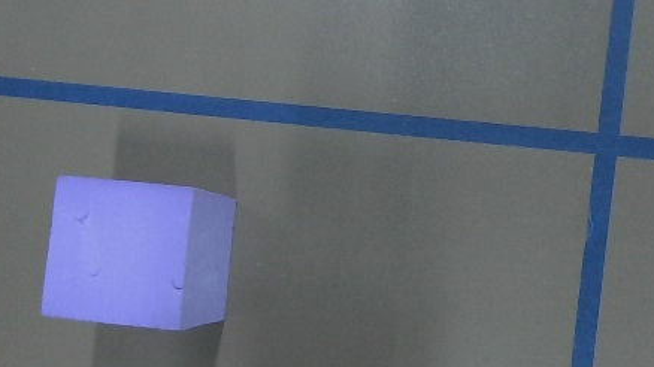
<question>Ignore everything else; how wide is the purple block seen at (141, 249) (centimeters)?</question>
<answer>Approximately 8.0 cm</answer>
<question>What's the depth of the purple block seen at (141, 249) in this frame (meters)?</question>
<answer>Approximately 0.286 m</answer>
